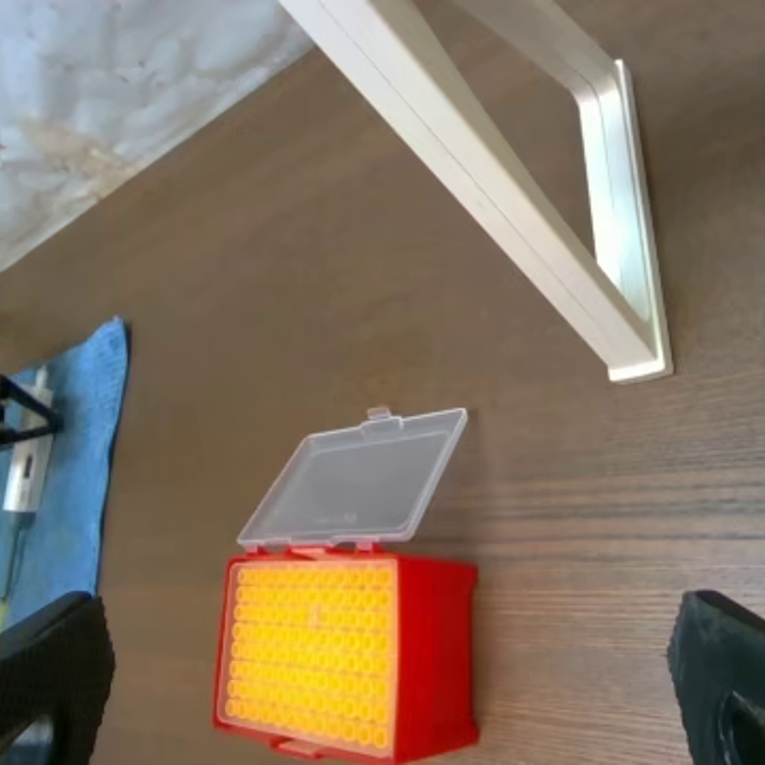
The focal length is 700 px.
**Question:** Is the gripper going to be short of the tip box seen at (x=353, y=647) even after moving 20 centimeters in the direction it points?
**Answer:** No.

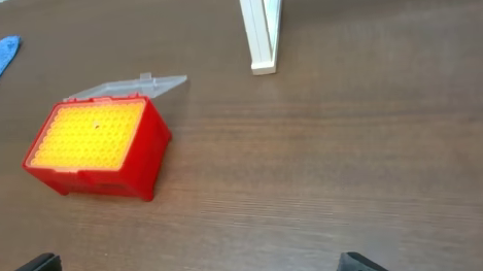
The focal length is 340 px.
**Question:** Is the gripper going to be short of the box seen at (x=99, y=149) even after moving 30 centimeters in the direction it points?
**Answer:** No.

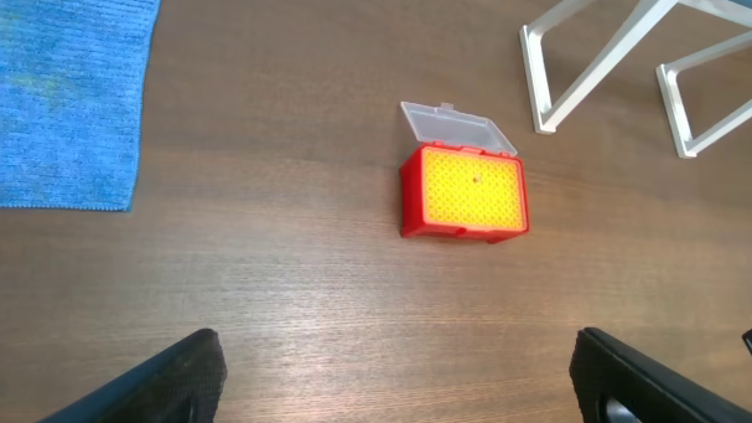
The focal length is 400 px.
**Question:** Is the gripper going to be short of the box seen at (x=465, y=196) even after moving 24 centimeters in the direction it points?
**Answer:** Yes.

